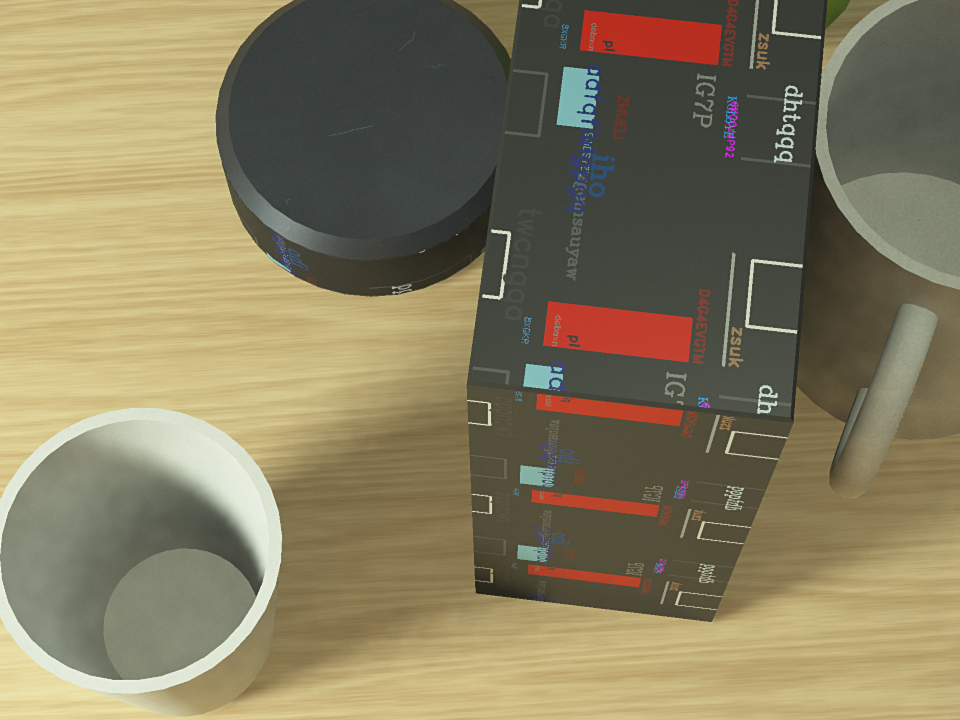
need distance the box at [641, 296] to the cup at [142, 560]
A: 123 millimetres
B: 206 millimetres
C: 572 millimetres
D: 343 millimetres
B
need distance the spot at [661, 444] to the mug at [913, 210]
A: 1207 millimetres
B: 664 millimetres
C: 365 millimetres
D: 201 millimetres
D
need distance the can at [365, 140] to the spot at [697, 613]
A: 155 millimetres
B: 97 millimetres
A
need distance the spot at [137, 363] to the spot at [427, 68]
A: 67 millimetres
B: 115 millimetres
B
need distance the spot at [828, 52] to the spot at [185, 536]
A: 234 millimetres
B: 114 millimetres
A
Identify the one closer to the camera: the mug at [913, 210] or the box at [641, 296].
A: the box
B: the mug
A
